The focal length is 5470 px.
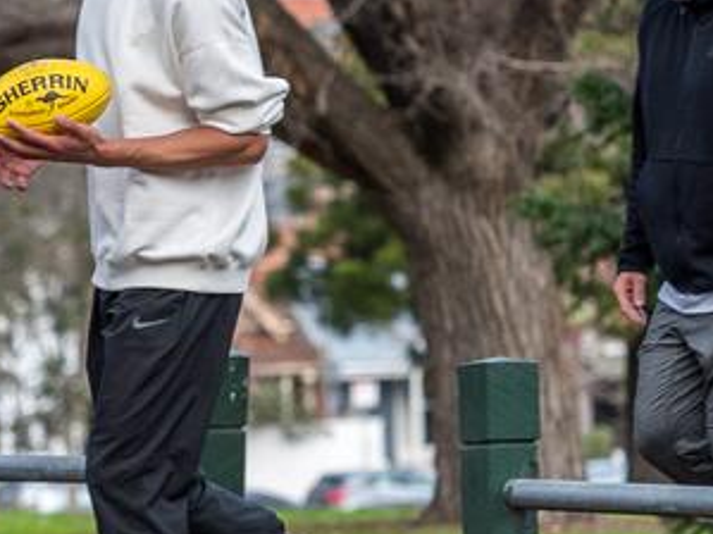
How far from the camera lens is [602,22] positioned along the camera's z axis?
3971 cm

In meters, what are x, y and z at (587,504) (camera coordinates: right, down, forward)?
(0.48, 0.49, 11.39)

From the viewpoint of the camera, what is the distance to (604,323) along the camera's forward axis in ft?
189

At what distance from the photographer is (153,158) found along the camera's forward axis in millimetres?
12285

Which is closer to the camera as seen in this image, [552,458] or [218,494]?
[218,494]

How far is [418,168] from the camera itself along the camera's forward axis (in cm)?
4193

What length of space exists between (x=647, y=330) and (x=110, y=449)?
2098 millimetres

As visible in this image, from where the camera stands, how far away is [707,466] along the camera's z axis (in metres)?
13.7

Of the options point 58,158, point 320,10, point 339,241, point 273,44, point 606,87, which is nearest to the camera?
point 58,158

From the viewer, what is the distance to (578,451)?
144 ft

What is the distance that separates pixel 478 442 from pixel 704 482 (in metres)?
1.71

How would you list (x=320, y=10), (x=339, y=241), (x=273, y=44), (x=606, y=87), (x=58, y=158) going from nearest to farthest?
(x=58, y=158) → (x=606, y=87) → (x=273, y=44) → (x=320, y=10) → (x=339, y=241)

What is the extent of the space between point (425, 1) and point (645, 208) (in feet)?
85.3

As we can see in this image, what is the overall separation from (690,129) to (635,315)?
1.10 m

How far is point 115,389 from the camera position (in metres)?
12.4

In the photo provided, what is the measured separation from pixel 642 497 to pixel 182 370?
177cm

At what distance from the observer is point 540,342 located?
43079 millimetres

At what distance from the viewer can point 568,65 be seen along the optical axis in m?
38.2

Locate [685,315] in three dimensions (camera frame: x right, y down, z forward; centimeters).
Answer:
(82, 12, 1361)

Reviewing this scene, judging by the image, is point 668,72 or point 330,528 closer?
point 668,72

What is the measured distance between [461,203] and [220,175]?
2936cm

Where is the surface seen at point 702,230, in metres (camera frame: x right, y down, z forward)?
(0.85, -0.09, 13.37)

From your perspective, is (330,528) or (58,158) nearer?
(58,158)
